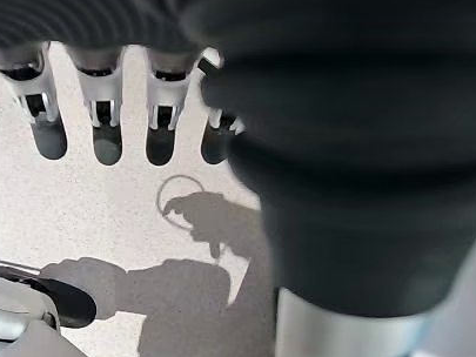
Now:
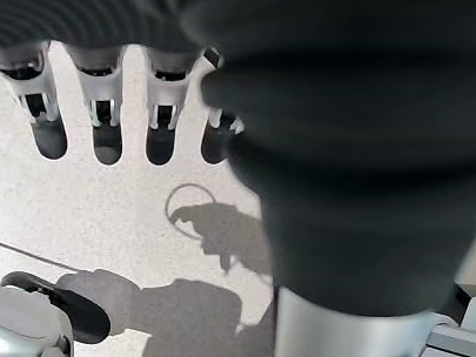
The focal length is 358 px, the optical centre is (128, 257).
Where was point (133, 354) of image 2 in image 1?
[123, 332]
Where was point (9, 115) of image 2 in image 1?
out of view
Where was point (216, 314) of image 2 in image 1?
[198, 282]
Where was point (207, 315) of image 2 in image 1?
[189, 285]
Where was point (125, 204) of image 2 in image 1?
[94, 188]
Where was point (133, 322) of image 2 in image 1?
[119, 302]
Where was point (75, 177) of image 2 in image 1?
[41, 167]
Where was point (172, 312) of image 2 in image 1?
[155, 287]
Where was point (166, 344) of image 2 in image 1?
[153, 319]
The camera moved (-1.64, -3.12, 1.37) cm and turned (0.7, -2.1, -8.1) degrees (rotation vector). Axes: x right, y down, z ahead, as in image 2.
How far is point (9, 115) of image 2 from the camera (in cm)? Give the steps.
In image 1: out of view, so can't triangulate
Depth: about 62.4 cm
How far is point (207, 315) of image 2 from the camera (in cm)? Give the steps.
In image 1: (189, 285)
Lens distortion: small
With the camera's turn undone = (189, 285) rotated by (-0.7, 2.1, 8.1) degrees = (198, 299)
Parallax in y = 299 - 315 = -16 px
Pixels from centre = 299 - 257 = 42 px
Depth = (focal length * move down - pixels from centre * move ahead) / parallax = (358 * (-3.12) - 42 * 1.37) / (-16) = (-1116.96 - 57.54) / (-16) = -1174.5 / (-16) = 73.4 cm
